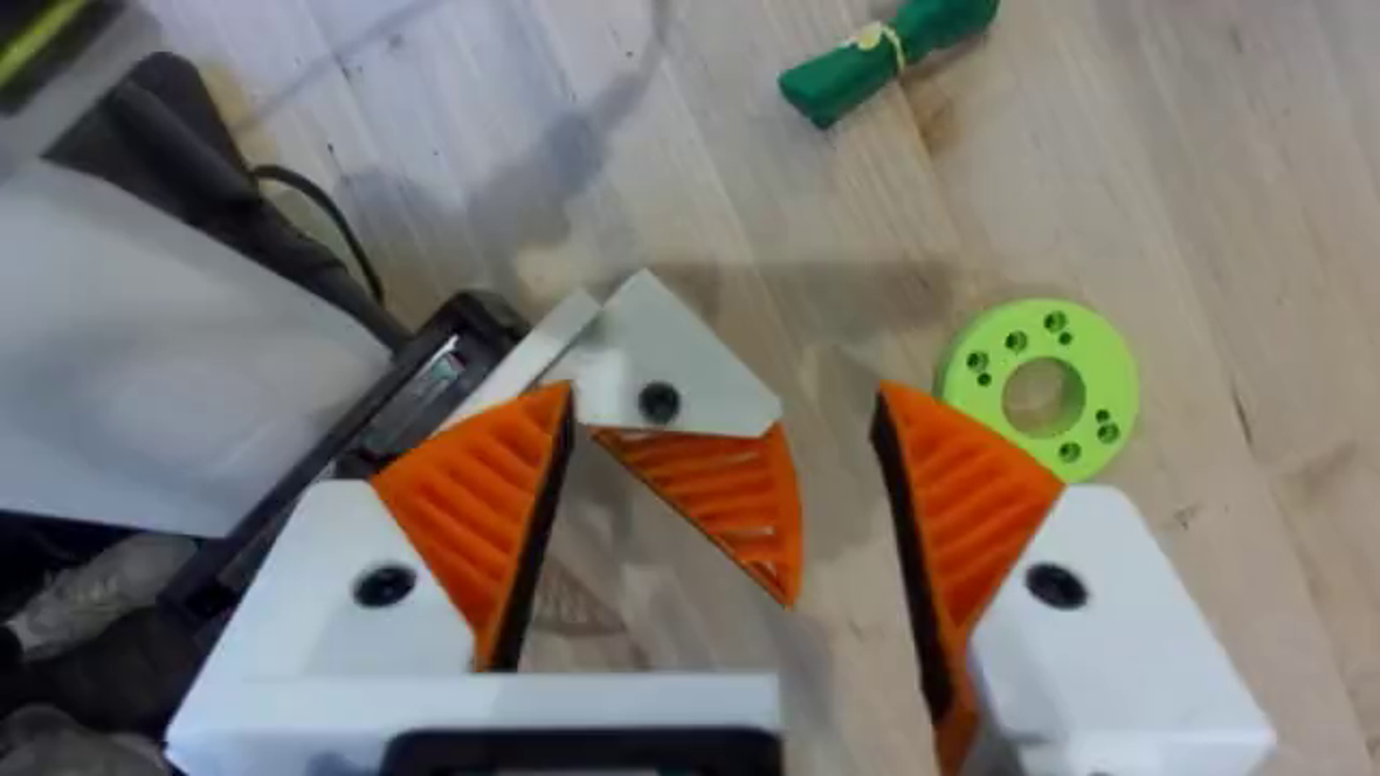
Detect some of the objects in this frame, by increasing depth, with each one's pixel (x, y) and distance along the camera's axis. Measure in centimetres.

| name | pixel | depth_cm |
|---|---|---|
| green cloth bundle | [824, 87] | 34.9 |
| lime green ring | [1100, 417] | 36.8 |

